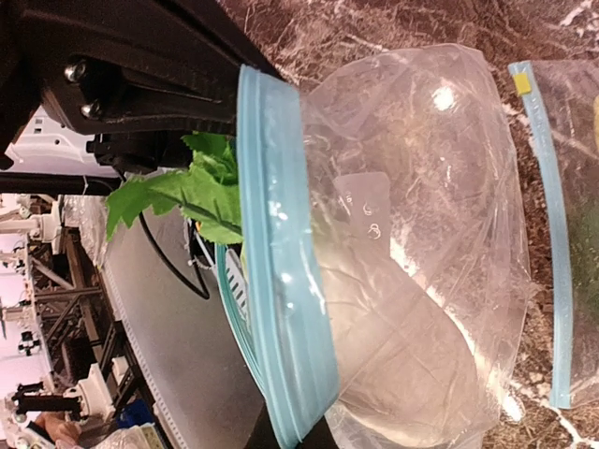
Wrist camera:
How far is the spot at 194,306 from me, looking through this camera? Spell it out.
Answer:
Forty-three centimetres
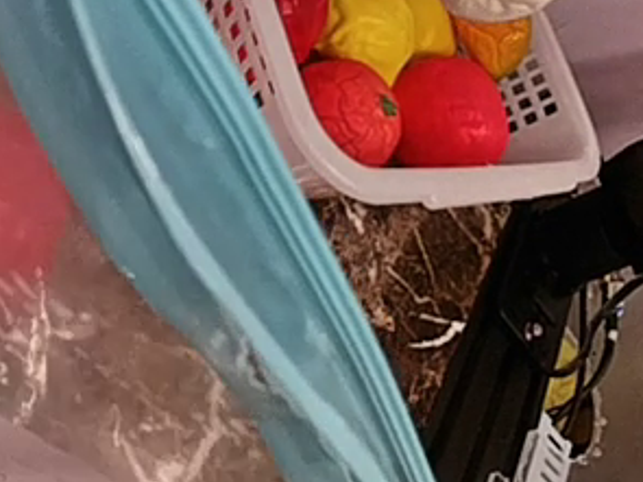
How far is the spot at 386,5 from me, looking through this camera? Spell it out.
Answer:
Thirty-nine centimetres
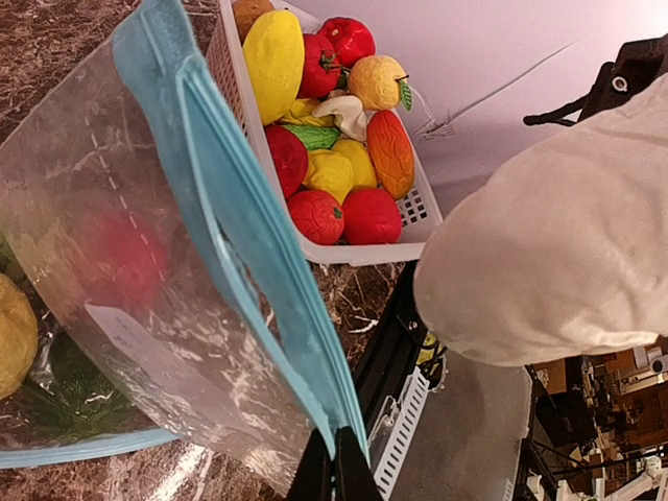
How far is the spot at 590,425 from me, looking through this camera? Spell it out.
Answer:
Two hundred sixty-four centimetres
